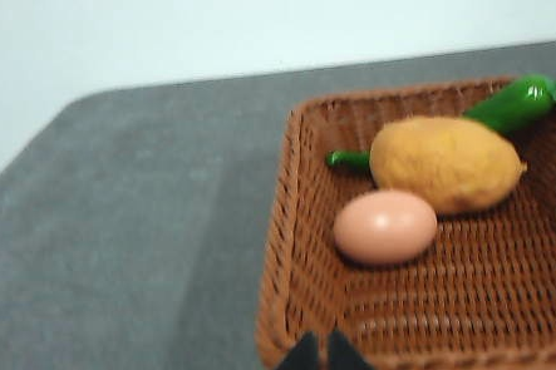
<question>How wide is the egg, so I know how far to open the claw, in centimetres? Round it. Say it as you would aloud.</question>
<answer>Six centimetres</answer>
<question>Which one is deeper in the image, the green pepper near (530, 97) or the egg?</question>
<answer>The green pepper</answer>
